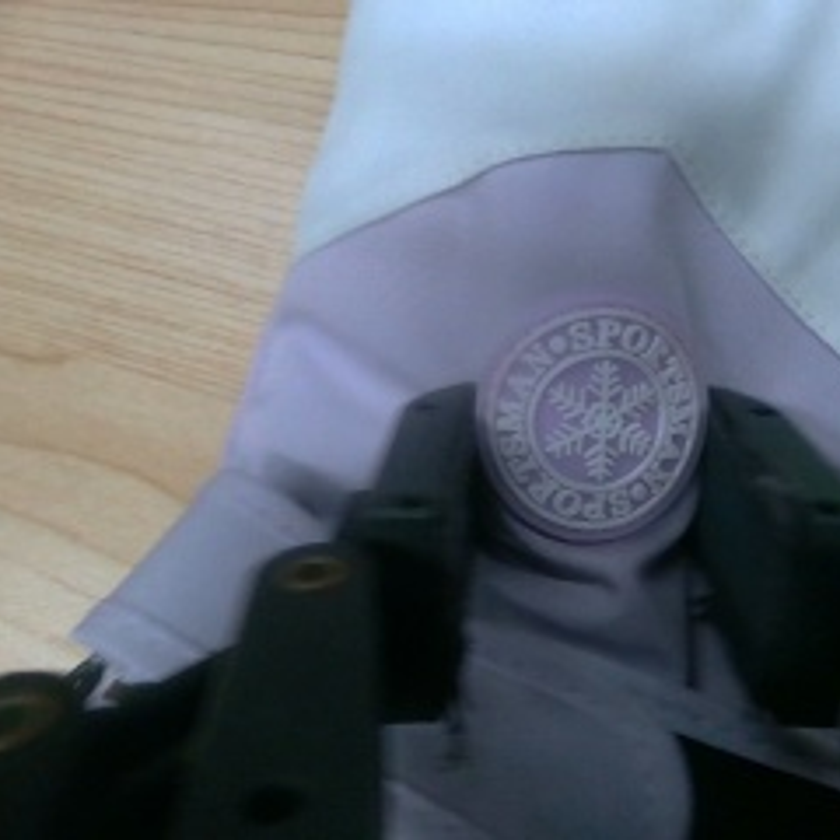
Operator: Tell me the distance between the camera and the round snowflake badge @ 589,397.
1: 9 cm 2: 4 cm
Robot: 1: 9 cm
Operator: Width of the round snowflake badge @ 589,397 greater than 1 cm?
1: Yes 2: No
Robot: 1: Yes
